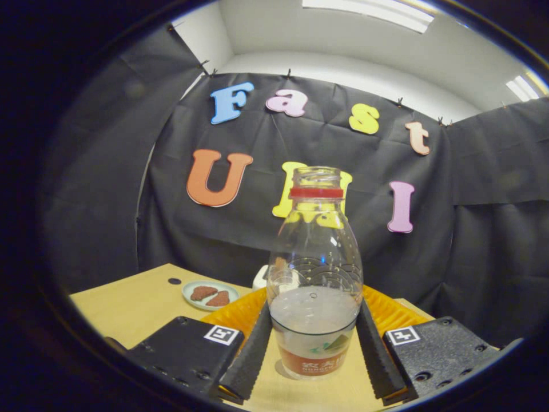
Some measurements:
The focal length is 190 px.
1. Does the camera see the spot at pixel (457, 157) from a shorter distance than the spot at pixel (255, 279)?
No.
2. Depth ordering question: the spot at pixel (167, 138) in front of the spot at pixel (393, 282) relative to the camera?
No.
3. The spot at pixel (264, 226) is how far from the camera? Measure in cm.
Roughly 79.4 cm.
